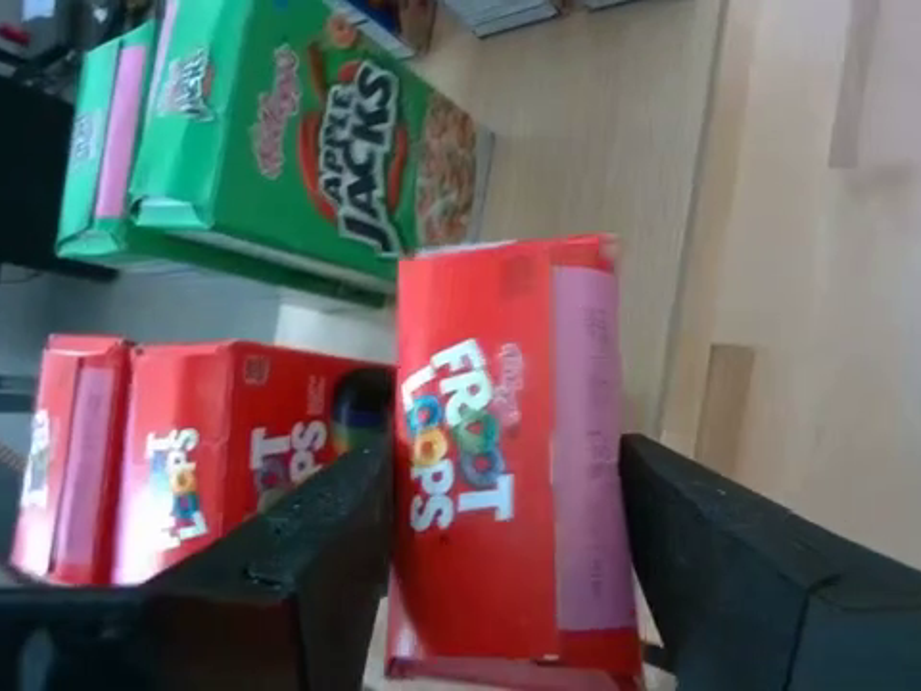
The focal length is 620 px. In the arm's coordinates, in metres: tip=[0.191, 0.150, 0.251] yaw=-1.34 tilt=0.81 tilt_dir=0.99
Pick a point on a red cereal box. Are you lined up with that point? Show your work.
Red cereal box: at (511, 584)
Spot straight below the gripper: (507, 460)
Offset right in the picture ≈ 0.008 m
Offset up in the picture ≈ -0.019 m
Picture right, in the arm's axes = (cos(yaw), sin(yaw)) = (cos(-1.34), sin(-1.34)) = (0.229, -0.973)
Picture up, in the arm's axes = (-sin(yaw), cos(yaw)) = (0.973, 0.229)
Move = offset right · picture right + offset up · picture up = 0.008 · (0.229, -0.973) + (-0.019) · (0.973, 0.229) = (-0.017, -0.012) m
Target = tip + move = (0.191, 0.150) + (-0.017, -0.012) = (0.174, 0.138) m
Distance to move = √((-0.017)² + (-0.012)²) = 0.021 m
Lined up (within 0.02 m)? 0.021 ≥ 0.02, so no
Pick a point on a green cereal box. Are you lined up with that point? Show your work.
Green cereal box: at (102, 238)
Spot straight below the gripper: (507, 460)
Offset right in the picture ≈ -0.132 m
Offset up in the picture ≈ 0.068 m
Picture right, in the arm's axes = (cos(yaw), sin(yaw)) = (cos(-1.34), sin(-1.34)) = (0.229, -0.973)
Picture up, in the arm's axes = (-sin(yaw), cos(yaw)) = (0.973, 0.229)
Move = offset right · picture right + offset up · picture up = -0.132 · (0.229, -0.973) + 0.068 · (0.973, 0.229) = (0.036, 0.144) m
Target = tip + move = (0.191, 0.150) + (0.036, 0.144) = (0.227, 0.294) m
Distance to move = √(0.036² + 0.144²) = 0.148 m
Lined up (within 0.02 m)? 0.148 ≥ 0.02, so no
